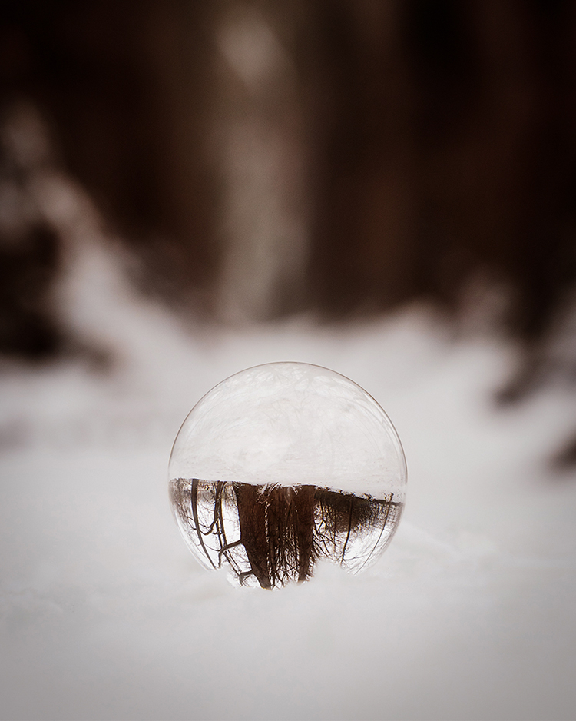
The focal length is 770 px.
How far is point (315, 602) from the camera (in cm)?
34.9
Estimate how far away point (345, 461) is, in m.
0.254
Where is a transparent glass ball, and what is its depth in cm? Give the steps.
Location: (286, 476)
Endpoints: (171, 492), (404, 457)
Size in pixels = √((404 − 171)² + (492 − 457)²) = 236 px
Actual size ≈ 7.9 cm
Distance = focal length × actual size / size in pixels = 770 × 7.9 / 236 = 25.8 cm
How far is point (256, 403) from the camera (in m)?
0.260
